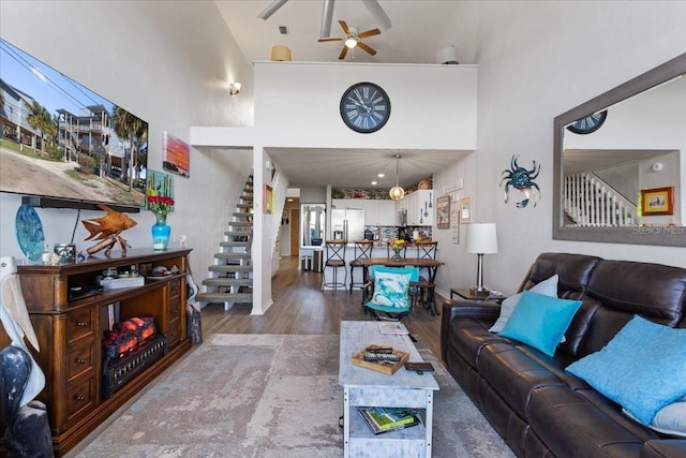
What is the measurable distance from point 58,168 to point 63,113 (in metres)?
0.42

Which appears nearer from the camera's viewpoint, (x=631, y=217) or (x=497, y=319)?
(x=631, y=217)

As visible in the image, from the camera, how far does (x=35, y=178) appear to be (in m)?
2.10

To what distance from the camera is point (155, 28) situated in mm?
3814

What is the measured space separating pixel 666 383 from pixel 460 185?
4492 mm

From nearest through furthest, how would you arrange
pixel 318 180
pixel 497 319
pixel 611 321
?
pixel 611 321 → pixel 497 319 → pixel 318 180

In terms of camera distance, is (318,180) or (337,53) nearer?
(337,53)

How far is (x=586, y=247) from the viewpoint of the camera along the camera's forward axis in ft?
8.54

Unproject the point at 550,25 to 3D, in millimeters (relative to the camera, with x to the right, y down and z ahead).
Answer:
(1983, -1947, 3094)

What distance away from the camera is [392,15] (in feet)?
18.7

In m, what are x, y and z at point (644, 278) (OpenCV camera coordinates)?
(1.70, 0.28, 1.82)

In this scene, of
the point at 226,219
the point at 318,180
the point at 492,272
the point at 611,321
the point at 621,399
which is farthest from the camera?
the point at 318,180

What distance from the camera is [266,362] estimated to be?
3.03 m

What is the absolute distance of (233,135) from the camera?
481 cm

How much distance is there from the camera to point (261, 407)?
7.45 ft

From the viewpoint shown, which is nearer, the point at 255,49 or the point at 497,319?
the point at 497,319

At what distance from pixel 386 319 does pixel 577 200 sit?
2.46 meters

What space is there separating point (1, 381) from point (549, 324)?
121 inches

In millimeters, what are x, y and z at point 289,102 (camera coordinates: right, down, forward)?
(-792, -1887, 4828)

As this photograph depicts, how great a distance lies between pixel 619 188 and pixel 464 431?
1978mm

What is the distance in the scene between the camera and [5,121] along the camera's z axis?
1894 mm

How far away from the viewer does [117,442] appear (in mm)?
1894

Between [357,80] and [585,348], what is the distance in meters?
4.33
